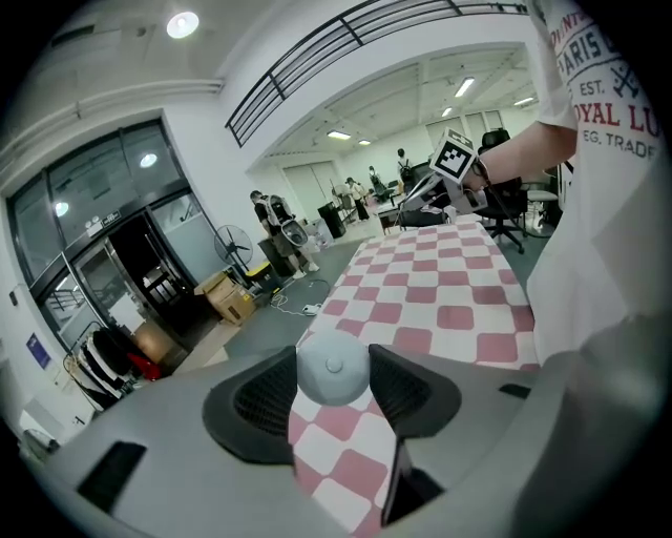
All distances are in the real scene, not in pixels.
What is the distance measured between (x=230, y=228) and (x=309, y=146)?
141.65 inches

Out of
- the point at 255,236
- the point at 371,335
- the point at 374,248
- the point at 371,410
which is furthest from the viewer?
the point at 255,236

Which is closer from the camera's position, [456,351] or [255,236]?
[456,351]

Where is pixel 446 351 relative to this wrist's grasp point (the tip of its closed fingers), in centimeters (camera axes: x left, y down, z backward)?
(-21.8, 10.9, -14.4)

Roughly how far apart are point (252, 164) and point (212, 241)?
1850 mm

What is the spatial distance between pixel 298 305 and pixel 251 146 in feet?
10.797

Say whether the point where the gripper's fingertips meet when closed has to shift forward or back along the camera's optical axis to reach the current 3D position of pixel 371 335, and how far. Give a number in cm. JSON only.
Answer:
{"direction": "forward", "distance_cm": 26.1}

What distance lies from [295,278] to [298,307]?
0.905m

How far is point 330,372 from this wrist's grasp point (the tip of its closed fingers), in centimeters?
3.4

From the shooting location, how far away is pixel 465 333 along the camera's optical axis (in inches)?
10.23

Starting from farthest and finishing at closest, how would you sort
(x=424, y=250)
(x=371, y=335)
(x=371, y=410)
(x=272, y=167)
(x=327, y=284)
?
1. (x=272, y=167)
2. (x=327, y=284)
3. (x=424, y=250)
4. (x=371, y=335)
5. (x=371, y=410)

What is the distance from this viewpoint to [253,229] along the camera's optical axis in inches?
125.42

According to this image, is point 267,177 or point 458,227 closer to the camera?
point 458,227

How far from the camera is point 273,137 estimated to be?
2.300 meters

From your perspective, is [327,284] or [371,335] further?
[327,284]

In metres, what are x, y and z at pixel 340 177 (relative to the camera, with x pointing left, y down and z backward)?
(-0.345, -4.021, -6.311)

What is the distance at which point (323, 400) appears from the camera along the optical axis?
0.246 ft

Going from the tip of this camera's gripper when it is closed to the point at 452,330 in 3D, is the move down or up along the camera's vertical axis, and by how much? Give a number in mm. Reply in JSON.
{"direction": "down", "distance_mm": 78}

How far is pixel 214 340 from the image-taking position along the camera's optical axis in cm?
217.5

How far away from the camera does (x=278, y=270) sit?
126.39 inches

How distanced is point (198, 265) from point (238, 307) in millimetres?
1275

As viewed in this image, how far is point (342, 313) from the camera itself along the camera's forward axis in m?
0.484

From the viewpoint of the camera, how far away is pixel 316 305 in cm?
192.8

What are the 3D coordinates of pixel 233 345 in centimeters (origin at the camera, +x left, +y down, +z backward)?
(139.0, 106.3, -189.4)

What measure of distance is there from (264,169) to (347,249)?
115.59 inches

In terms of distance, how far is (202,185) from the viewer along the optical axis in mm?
2313

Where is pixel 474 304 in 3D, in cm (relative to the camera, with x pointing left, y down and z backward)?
(-33.5, 8.2, -29.8)
